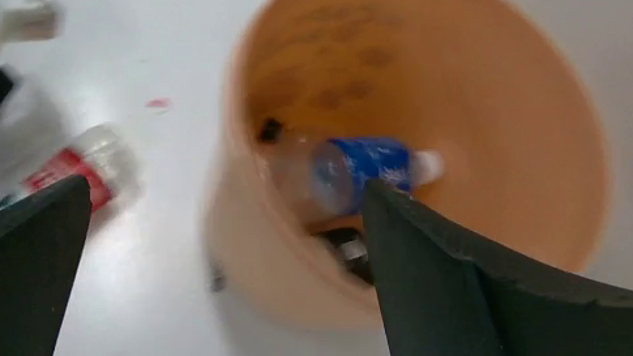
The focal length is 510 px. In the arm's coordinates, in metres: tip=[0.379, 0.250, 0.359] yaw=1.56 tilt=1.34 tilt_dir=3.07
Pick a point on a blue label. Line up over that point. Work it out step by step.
Blue label: pixel (372, 158)
Spot straight below the gripper: (152, 314)
Error right in the picture ≈ 0.153 m
Error up in the picture ≈ 0.105 m
Picture right, in the arm's axes = (cos(yaw), sin(yaw)) = (cos(1.56), sin(1.56)) = (0.011, 1.000)
Picture up, in the arm's axes = (-sin(yaw), cos(yaw)) = (-1.000, 0.011)
Move = error right × picture right + error up × picture up = 0.153 × (0.011, 1.000) + 0.105 × (-1.000, 0.011) = (-0.103, 0.154) m
New position = tip + move = (0.379, 0.250) + (-0.103, 0.154) = (0.276, 0.404) m
Length of the move = √((-0.103)² + 0.154²) = 0.185 m
Lined up already (within 0.02 m)? 0.185 ≥ 0.02, so no
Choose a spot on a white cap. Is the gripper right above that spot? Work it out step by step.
White cap: pixel (428, 164)
Spot straight below the gripper: (152, 314)
Error right in the picture ≈ 0.212 m
Error up in the picture ≈ 0.110 m
Picture right, in the arm's axes = (cos(yaw), sin(yaw)) = (cos(1.56), sin(1.56)) = (0.011, 1.000)
Picture up, in the arm's axes = (-sin(yaw), cos(yaw)) = (-1.000, 0.011)
Move = error right × picture right + error up × picture up = 0.212 × (0.011, 1.000) + 0.110 × (-1.000, 0.011) = (-0.108, 0.213) m
New position = tip + move = (0.379, 0.250) + (-0.108, 0.213) = (0.271, 0.463) m
Length of the move = √((-0.108)² + 0.213²) = 0.239 m
Lined up (within 0.02 m)? 0.239 ≥ 0.02, so no
